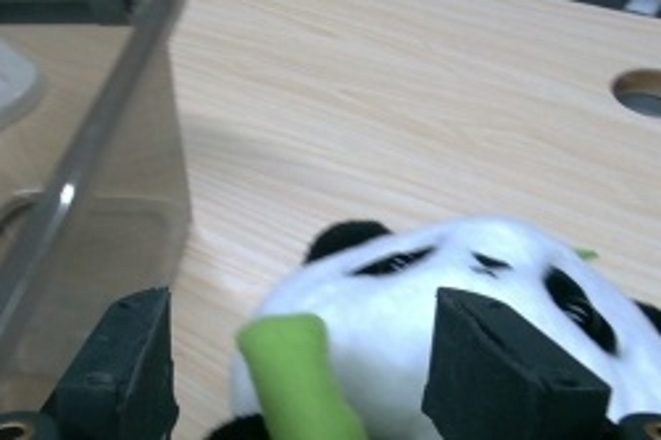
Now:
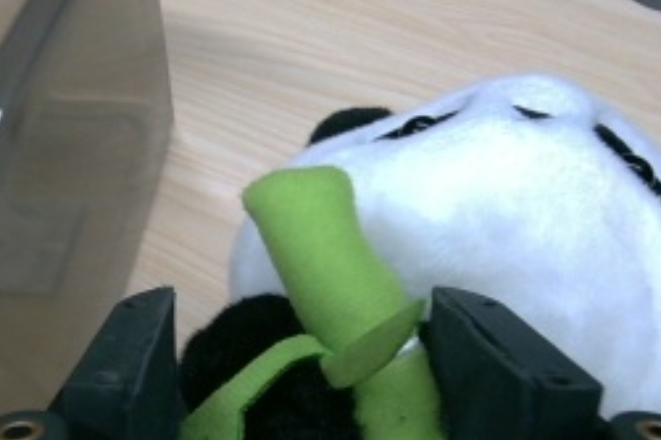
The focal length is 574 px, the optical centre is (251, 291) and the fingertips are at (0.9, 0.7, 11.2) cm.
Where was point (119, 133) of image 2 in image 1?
[144, 228]
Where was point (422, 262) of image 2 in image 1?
[387, 397]
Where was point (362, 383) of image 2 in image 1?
out of view
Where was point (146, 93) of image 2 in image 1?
[168, 192]
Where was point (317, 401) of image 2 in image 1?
out of view
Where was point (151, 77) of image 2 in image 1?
[172, 177]
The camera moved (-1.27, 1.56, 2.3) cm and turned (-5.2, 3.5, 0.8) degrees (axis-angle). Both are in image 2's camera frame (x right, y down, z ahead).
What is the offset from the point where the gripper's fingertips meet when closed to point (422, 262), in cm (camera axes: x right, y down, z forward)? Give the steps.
Same point in image 1: (387, 397)
Lens distortion: small
Corrected for the turn = (387, 397) rotated by (5.2, -3.5, -0.8) degrees = (350, 341)
Parallax in y = 341 - 262 = 79 px
Pixels from centre = 341 - 291 = 50 px
Depth = (focal length × move down - pixels from centre × move ahead) / parallax = (574 × 1.56 - 50 × 2.3) / 79 = (895.44 - 115) / 79 = 780.44 / 79 = 9.9 cm
Right of the camera = (x - centre x) × depth / focal length = (422 - 251) × 9.9 / 574 = 2.9 cm
Down from the camera = (y - centre y) × depth / focal length = (262 - 291) × 9.9 / 574 = -0.5 cm
From the fingertips = (right, down, depth) - fingertips = (2.9, -0.5, 9.9) - (0.9, 0.7, 11.2) = (2.0, -1.2, -1.3) cm
Between the fingers? maybe
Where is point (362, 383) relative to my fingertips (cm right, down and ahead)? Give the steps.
Same point in image 1: out of view, so can't triangulate
Depth ≈ 9.6 cm
Right of the camera = (x - centre x) × depth / focal length = (362 - 251) × 9.6 / 574 = 1.9 cm
Down from the camera = (y - centre y) × depth / focal length = (383 - 291) × 9.6 / 574 = 1.5 cm
From the fingertips = (right, down, depth) - fingertips = (1.9, 1.5, 9.6) - (0.9, 0.7, 11.2) = (1.0, 0.8, -1.6) cm
Between the fingers? yes
